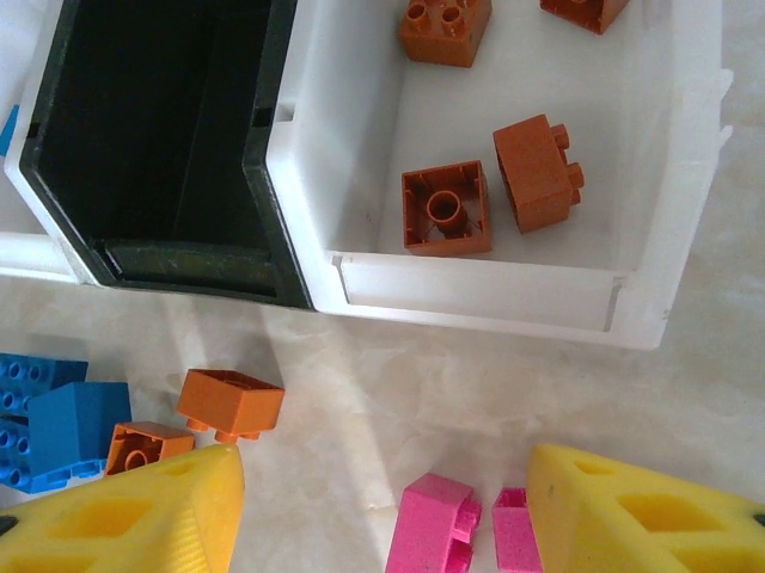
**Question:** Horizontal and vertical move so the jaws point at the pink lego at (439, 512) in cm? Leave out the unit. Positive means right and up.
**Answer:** [+1.8, -6.2]

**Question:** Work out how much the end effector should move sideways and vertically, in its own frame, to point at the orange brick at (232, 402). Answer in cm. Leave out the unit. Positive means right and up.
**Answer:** [-6.1, -5.2]

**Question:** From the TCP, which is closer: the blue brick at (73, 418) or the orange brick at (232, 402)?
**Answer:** orange brick

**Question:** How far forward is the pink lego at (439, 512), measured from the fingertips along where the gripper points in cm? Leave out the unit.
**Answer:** 4.0

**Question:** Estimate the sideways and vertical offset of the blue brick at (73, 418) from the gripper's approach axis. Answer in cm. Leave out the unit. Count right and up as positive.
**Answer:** [-14.6, -7.7]

